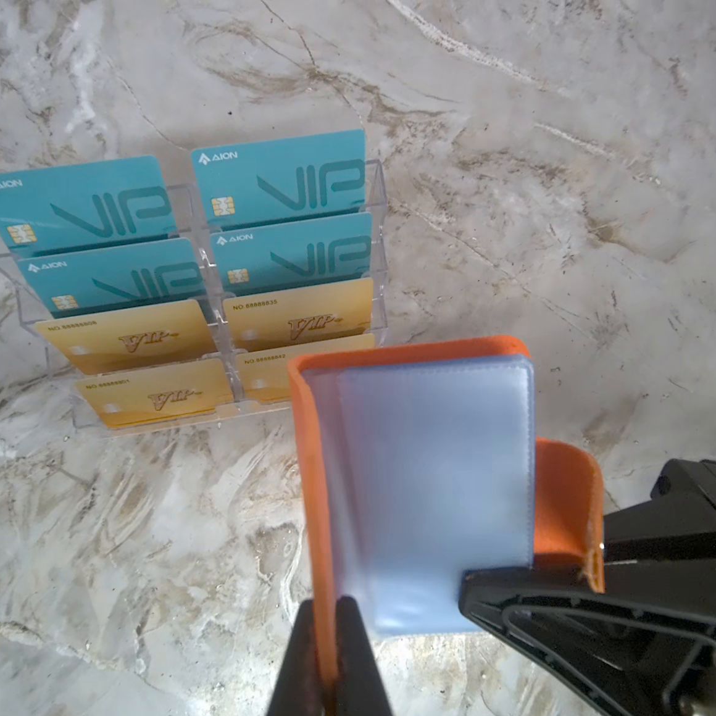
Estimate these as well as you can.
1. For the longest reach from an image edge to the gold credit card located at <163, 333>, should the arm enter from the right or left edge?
right
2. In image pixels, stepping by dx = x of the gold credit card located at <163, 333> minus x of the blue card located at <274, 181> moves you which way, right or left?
left
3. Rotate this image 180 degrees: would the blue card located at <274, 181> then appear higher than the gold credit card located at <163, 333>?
no
